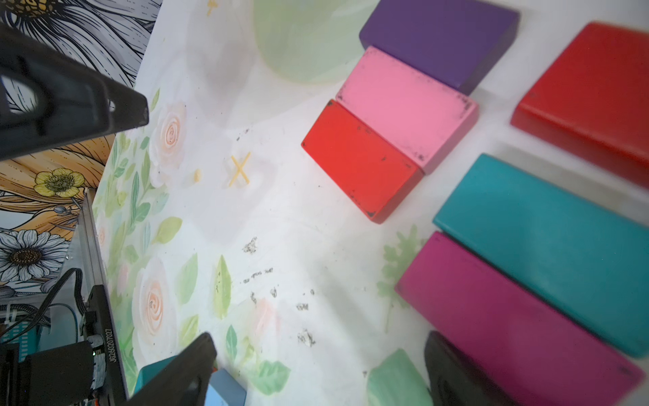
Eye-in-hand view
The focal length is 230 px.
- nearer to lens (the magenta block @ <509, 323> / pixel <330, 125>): The magenta block @ <509, 323>
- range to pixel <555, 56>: 8 cm
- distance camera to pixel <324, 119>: 12 cm
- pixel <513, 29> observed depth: 8 cm
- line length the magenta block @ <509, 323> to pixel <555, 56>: 9 cm
